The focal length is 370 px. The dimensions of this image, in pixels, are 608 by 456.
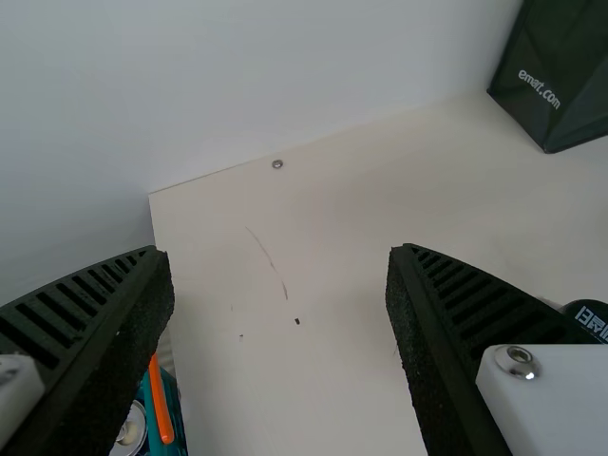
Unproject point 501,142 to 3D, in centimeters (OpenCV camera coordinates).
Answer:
(25.0, -10.0, 46.6)

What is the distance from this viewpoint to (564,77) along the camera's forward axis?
400mm

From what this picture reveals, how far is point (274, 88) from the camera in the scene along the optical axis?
40.7cm

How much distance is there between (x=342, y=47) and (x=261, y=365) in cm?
33.6

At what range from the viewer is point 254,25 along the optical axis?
1.125 ft

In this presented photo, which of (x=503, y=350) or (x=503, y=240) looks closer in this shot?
(x=503, y=350)

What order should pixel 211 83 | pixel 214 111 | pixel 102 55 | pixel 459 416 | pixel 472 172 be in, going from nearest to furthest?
pixel 459 416 → pixel 102 55 → pixel 211 83 → pixel 214 111 → pixel 472 172

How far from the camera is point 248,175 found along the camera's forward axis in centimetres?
47.5

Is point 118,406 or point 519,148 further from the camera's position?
point 519,148

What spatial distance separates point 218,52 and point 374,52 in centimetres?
17.3

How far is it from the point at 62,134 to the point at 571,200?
1.805 feet

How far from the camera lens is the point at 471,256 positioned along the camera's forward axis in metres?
0.393

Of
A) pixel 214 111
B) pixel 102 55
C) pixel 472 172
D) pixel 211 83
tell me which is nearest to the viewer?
pixel 102 55

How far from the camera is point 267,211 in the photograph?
44.5 cm

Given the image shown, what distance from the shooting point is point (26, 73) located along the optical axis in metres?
0.311

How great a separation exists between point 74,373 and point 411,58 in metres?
0.459

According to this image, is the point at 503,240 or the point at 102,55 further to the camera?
the point at 503,240

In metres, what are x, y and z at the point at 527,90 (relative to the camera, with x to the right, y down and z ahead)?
(0.277, -0.162, 0.454)

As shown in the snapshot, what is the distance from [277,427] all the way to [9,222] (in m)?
0.384

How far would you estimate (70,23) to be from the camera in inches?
11.50

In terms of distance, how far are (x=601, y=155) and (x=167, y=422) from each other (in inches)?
21.45

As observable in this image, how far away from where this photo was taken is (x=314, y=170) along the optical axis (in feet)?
1.539

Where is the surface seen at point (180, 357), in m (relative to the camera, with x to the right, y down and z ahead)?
(-0.122, 0.135, 0.367)
